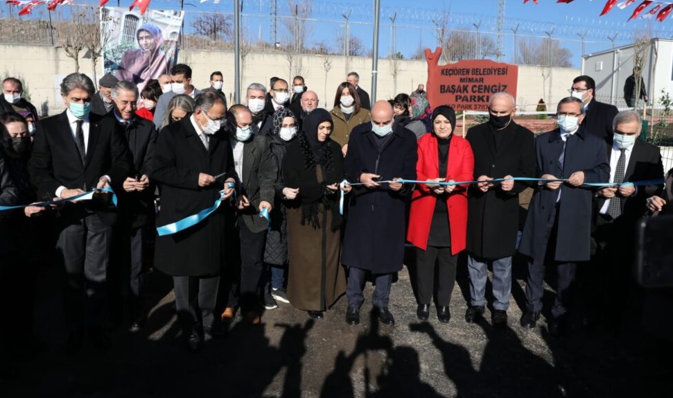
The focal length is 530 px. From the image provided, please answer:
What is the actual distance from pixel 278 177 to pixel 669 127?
16.6 metres

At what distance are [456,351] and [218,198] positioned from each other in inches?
98.3

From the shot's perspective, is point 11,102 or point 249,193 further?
point 11,102

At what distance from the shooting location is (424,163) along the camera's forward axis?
5202mm

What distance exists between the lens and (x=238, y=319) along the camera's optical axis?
5382 millimetres

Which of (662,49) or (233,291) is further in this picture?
(662,49)

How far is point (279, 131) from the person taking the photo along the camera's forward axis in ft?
17.6

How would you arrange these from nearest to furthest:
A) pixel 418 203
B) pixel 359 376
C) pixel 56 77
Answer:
pixel 359 376
pixel 418 203
pixel 56 77

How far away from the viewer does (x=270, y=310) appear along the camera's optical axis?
18.5ft

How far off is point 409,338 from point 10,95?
6364 millimetres

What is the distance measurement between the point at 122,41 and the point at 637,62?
19.8 m

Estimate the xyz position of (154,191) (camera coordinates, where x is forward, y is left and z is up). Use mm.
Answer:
(5301, 1823, 80)

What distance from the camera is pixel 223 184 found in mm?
4717

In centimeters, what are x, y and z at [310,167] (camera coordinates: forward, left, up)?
(508, 25, 30)

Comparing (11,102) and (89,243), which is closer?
(89,243)

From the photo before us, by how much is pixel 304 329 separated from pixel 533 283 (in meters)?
2.28

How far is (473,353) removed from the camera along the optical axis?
4.68m

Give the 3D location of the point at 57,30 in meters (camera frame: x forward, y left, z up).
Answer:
(21.37, 11.23, 6.80)

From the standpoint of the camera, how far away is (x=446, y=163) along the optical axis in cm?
514

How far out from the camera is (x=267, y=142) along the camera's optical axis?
5.30 metres

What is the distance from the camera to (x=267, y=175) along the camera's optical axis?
5.16 metres

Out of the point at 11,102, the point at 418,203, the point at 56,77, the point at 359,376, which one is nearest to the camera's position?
the point at 359,376

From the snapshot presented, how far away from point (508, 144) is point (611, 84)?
77.6 ft
